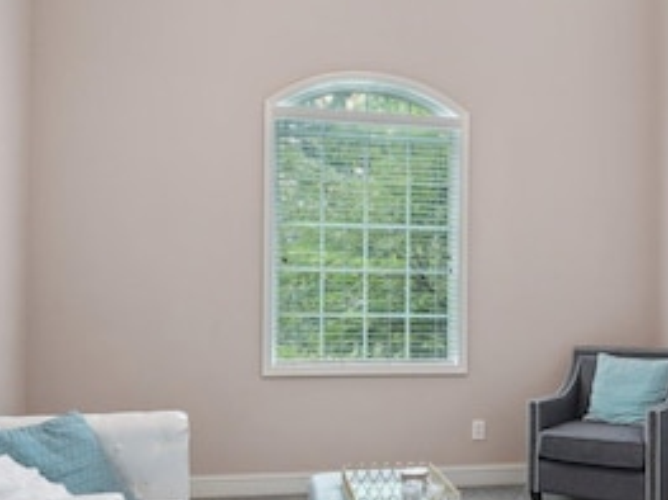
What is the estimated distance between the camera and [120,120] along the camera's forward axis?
16.2 feet

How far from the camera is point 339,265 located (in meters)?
5.07

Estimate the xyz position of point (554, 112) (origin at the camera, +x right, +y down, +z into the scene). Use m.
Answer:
(1.49, -0.91, 5.16)

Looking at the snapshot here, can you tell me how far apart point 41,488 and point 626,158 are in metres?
4.27

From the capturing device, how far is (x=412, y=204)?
5129 mm

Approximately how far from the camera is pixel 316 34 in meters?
5.07

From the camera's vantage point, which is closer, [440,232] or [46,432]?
[46,432]

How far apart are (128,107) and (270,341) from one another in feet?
5.37

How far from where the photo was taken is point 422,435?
16.1ft

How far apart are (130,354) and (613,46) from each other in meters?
3.72

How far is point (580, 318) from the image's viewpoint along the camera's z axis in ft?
16.6

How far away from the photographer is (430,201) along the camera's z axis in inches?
203

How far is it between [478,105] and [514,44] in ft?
1.59

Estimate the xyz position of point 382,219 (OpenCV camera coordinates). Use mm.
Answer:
(334, -190, 5115)

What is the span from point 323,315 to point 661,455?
2220mm

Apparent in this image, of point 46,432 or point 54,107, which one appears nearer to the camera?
point 46,432

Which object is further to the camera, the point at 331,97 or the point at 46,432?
the point at 331,97

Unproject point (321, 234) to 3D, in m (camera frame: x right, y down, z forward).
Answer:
(-0.06, -0.09, 5.07)

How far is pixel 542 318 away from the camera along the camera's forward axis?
5038mm

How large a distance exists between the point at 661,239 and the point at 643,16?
1.54 metres

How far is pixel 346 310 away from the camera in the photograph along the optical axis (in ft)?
16.6
